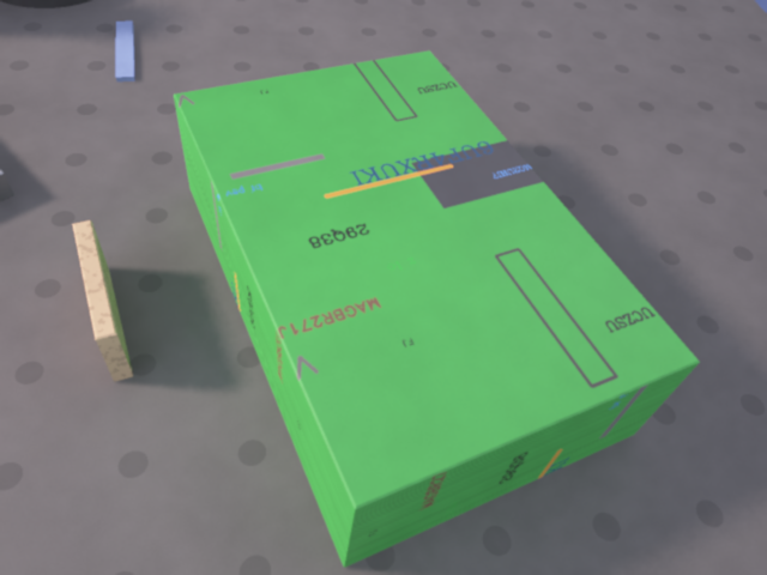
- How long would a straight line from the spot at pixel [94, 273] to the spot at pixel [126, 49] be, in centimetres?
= 25.7
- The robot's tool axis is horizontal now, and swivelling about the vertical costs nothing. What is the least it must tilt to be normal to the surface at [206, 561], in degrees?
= 90
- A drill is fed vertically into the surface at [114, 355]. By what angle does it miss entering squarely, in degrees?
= 90
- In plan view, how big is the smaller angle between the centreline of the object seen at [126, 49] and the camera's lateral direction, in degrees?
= 76
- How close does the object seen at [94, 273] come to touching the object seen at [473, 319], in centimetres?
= 5.9
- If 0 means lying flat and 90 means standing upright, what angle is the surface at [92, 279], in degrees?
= 0
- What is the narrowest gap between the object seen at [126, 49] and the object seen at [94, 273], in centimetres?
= 18.1
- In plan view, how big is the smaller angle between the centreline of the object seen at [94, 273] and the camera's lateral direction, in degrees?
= 66
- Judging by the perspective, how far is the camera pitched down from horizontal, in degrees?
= 51
